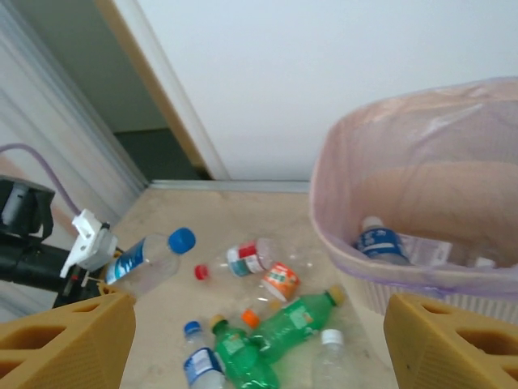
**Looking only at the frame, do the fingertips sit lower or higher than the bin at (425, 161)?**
In the frame, the fingertips appear lower than the bin at (425, 161).

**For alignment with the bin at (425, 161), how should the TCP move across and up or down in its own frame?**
To center the bin at (425, 161) on the tool axis, the gripper moves 222 millimetres to the right and 83 millimetres down.

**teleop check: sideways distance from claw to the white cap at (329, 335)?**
For the white cap at (329, 335): 102 millimetres to the right.

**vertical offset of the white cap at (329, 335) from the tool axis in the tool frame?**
The TCP, moving up or down in the gripper's own frame to center on the white cap at (329, 335), needs to go 324 millimetres down.

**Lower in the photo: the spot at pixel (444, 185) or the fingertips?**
The fingertips are lower in the photo.

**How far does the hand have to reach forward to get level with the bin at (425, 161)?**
335 millimetres from the fingertips.

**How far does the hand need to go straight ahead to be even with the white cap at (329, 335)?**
253 millimetres or so.

